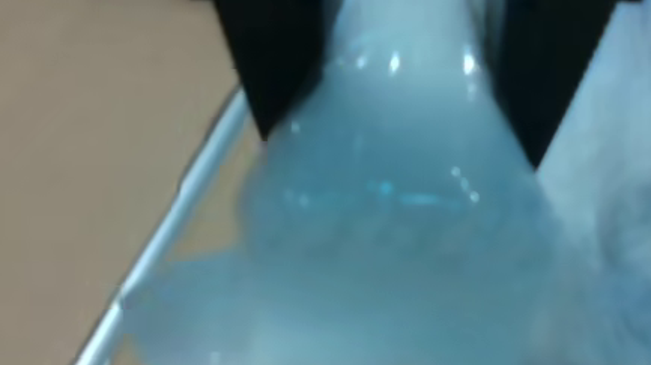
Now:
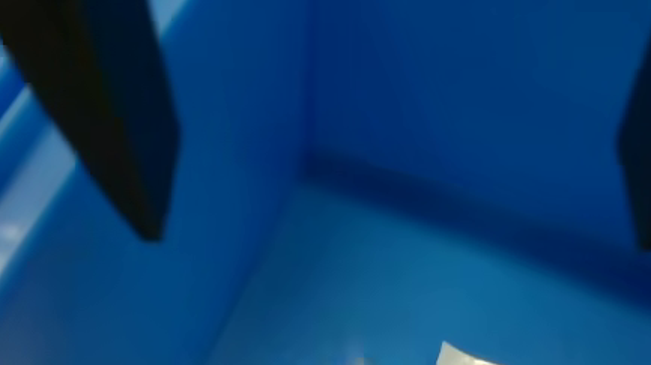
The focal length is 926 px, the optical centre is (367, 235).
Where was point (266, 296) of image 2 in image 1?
out of view
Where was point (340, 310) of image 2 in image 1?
out of view
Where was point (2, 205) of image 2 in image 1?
out of view
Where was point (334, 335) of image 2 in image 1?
out of view
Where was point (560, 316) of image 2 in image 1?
out of view
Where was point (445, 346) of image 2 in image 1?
out of view
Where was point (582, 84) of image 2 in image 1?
out of view
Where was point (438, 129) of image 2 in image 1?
out of view
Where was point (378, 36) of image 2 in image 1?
out of view
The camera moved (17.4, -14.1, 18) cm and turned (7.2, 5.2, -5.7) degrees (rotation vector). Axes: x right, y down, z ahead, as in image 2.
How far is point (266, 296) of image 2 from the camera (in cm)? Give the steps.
Match in image 1: out of view, so can't triangulate
Depth ≈ 26.0 cm
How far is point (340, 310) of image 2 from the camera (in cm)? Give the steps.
Match in image 1: out of view, so can't triangulate
Depth ≈ 26.0 cm
